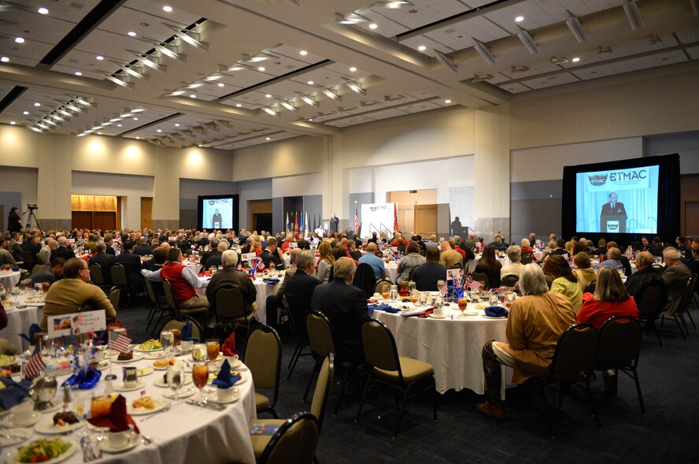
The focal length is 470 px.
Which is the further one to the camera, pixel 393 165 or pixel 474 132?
pixel 393 165

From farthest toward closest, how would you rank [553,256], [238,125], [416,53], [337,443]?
1. [238,125]
2. [416,53]
3. [553,256]
4. [337,443]

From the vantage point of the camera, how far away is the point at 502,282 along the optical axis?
6.38 meters

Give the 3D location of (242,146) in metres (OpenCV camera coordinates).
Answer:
(-5.86, -4.67, 25.88)

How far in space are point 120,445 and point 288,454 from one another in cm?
69

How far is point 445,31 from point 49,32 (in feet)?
28.6

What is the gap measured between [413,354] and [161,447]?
3.00 m

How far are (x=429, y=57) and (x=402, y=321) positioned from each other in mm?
9911

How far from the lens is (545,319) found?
3.81m

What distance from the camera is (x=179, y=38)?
10602 millimetres

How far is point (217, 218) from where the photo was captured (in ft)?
82.3

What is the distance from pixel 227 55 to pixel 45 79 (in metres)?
5.85

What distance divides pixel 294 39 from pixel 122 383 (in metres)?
9.31

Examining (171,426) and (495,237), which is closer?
(171,426)

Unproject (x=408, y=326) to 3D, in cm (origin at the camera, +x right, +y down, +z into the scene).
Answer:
(58, 93, 464)

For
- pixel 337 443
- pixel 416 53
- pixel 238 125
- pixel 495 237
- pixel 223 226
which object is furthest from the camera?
pixel 223 226

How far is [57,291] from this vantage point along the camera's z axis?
432 centimetres

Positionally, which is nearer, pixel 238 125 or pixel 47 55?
pixel 47 55

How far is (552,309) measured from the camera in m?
3.88

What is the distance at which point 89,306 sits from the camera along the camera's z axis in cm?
431

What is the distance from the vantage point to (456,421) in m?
4.12

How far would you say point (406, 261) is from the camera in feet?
25.3

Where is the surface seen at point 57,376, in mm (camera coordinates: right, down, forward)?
(-1751, 863, 2822)
